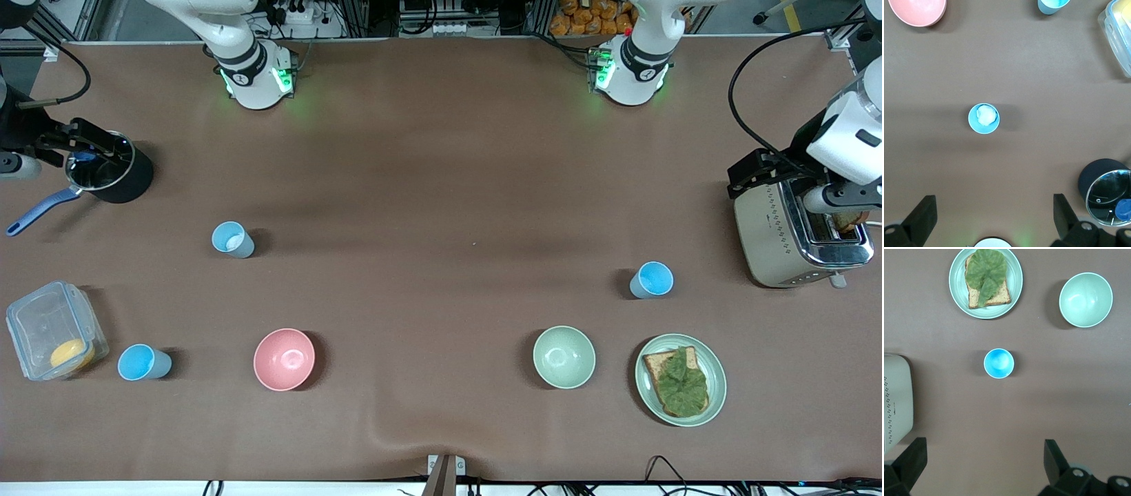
- the toaster at [888, 403] ↔ the bright cup at [998, 363] distance: 0.302 m
- the bright cup at [998, 363] distance from viewpoint: 0.582 m
- the toaster at [888, 403] camera distance: 0.457 m
- true distance the spot at pixel [947, 483] to the spot at pixel [901, 407]: 0.320 m
- the spot at pixel [935, 344] camera distance: 0.580 m
- measured depth of the spot at pixel [930, 303]: 0.562 m
